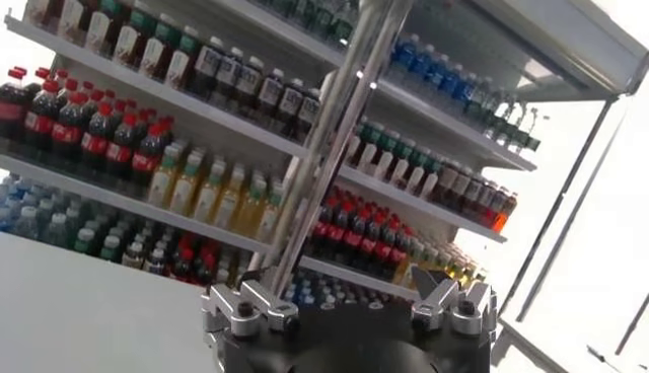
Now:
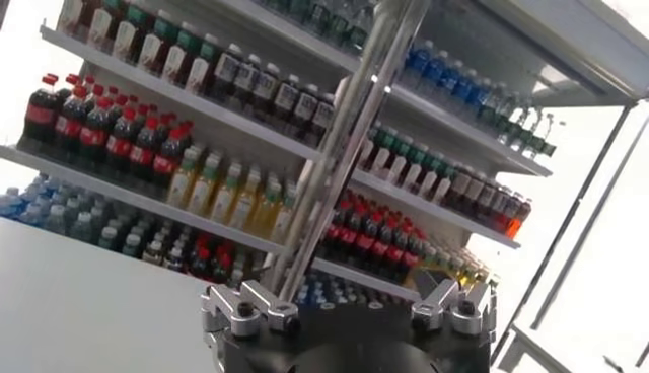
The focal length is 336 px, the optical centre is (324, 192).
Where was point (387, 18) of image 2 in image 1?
[372, 12]
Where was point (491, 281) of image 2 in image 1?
[478, 275]
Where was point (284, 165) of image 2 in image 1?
[269, 162]
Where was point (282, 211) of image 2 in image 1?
[268, 209]
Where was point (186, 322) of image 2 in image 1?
[164, 330]
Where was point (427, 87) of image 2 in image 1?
[413, 82]
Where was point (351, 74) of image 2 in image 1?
[336, 69]
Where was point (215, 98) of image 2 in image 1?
[196, 93]
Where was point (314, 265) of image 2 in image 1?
[301, 263]
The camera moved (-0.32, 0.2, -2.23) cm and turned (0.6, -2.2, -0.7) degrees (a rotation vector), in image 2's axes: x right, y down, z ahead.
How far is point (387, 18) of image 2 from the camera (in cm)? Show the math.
Same point in image 1: (372, 12)
Lens distortion: small
Corrected for the turn = (372, 12) rotated by (-0.6, 2.2, 0.7) degrees = (387, 16)
Parallax in y = 16 - 18 = -2 px, too small to triangulate
Depth by eye ≈ 115.9 cm
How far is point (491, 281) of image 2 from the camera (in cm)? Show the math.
Same point in image 1: (478, 275)
Lens distortion: small
Corrected for the turn = (478, 275) rotated by (-0.6, 2.2, 0.7) degrees = (493, 282)
Parallax in x = 493 - 491 = 2 px, too small to triangulate
Depth by eye ≈ 146.8 cm
